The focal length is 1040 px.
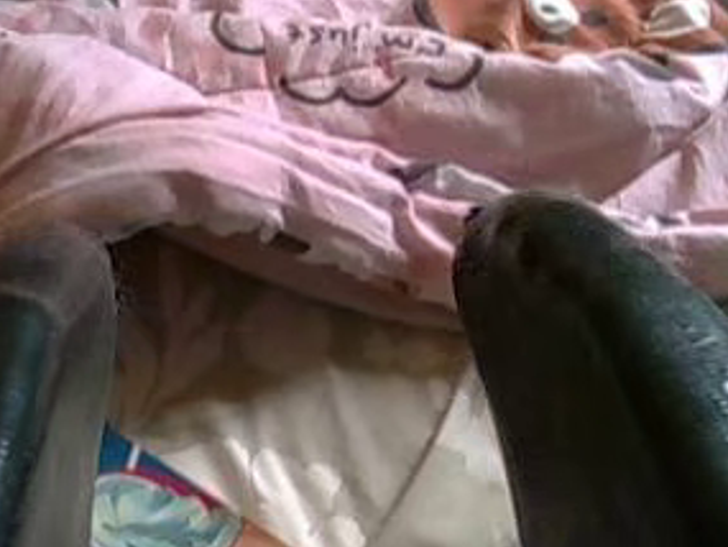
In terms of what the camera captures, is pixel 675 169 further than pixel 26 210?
Yes

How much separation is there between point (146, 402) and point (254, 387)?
0.05 meters

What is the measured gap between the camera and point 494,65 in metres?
0.49

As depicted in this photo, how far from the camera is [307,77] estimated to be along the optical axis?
49.3cm

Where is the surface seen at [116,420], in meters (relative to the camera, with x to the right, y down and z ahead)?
(-0.103, 0.061, 0.410)

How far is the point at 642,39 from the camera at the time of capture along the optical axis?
58.2cm

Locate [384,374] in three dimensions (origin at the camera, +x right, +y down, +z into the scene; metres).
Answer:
(0.007, 0.044, 0.441)

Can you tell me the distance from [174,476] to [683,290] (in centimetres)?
33.1

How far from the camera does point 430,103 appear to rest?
0.48 metres

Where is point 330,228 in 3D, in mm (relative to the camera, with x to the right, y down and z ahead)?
(-15, -17, 409)

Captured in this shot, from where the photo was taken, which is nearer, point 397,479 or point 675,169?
point 397,479

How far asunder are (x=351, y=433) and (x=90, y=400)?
34.5 cm

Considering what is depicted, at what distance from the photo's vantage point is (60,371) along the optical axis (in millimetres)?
69

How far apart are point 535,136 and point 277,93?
4.85 inches

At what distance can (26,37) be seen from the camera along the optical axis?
1.402 feet

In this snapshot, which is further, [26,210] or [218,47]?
[218,47]

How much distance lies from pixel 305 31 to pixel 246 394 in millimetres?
189

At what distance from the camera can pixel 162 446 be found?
1.325 ft

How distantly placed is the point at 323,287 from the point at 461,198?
7.1 centimetres

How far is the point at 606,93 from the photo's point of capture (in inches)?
19.79

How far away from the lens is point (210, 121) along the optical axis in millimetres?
396
